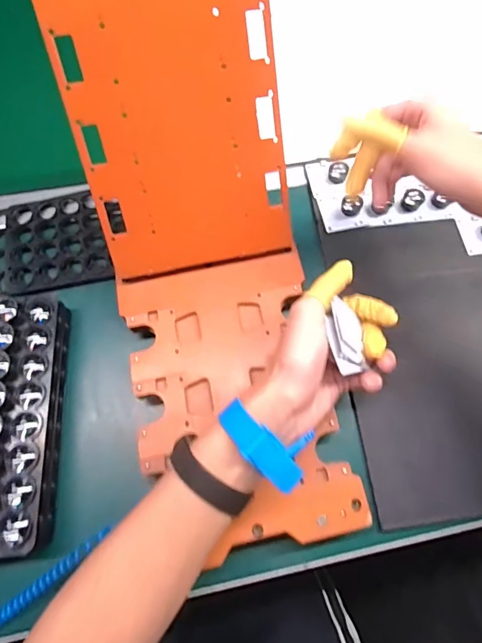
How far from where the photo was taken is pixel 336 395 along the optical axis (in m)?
0.353

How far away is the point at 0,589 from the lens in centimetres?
36.6

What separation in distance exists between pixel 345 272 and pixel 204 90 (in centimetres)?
17.7

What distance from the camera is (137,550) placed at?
30.0 centimetres

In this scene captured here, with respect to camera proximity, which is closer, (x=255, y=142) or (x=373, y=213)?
(x=255, y=142)

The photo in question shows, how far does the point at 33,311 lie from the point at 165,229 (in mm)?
137

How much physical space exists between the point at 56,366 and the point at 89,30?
266mm

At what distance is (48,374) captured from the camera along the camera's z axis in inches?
15.07

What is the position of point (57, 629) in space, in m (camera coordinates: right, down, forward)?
(-0.107, 0.178, 0.293)

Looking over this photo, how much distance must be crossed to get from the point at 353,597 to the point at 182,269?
1.918ft

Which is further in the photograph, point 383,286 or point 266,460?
point 383,286

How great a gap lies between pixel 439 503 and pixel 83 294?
0.368 meters

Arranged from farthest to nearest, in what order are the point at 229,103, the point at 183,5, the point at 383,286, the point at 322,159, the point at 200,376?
the point at 322,159, the point at 383,286, the point at 200,376, the point at 229,103, the point at 183,5

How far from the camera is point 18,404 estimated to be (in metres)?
0.375

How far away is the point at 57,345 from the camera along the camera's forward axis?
0.396m

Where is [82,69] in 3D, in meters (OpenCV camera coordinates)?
(-0.112, -0.181, 0.298)

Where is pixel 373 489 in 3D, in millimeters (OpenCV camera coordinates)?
(111, 135, 382)

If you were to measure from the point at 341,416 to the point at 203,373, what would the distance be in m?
0.130

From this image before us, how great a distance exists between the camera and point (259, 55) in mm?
310

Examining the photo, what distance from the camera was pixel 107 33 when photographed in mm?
288

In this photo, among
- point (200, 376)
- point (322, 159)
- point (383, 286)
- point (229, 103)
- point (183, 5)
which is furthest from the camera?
point (322, 159)

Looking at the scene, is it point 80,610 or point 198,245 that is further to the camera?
point 198,245

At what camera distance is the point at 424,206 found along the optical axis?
44.9 centimetres
